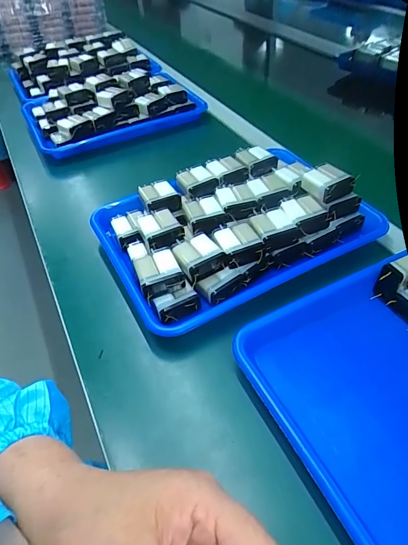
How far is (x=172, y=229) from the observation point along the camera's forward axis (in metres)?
0.452

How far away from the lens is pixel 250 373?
1.139ft

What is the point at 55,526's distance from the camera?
6.81 inches

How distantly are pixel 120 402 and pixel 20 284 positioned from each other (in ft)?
6.453

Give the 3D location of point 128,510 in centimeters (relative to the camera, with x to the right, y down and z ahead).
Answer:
(-3.4, 10.6, 16.9)

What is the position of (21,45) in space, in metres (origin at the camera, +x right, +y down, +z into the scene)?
(-0.549, -0.680, 1.131)

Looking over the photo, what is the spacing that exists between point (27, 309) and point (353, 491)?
2141 millimetres

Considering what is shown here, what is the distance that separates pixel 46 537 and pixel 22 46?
1.341m

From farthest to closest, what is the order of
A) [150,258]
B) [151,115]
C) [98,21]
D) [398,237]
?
[98,21] → [151,115] → [398,237] → [150,258]

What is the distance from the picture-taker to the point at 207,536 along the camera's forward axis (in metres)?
0.167

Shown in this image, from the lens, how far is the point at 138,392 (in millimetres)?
367

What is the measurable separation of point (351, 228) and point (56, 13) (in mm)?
1173

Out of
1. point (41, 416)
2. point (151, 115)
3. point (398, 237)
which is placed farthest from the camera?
point (151, 115)

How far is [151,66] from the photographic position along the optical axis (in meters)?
0.916

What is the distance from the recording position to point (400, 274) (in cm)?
39.3

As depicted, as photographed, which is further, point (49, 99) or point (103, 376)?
point (49, 99)

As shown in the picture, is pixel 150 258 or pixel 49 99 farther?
pixel 49 99

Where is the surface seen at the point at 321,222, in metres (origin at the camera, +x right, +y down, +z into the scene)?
(0.148, -0.063, 0.473)

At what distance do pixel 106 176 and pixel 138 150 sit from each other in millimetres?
88

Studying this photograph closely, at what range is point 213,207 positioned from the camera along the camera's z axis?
50.8cm

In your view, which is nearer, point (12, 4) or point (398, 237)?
point (398, 237)

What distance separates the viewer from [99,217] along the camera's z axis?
20.79 inches

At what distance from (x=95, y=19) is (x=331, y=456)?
54.97 inches
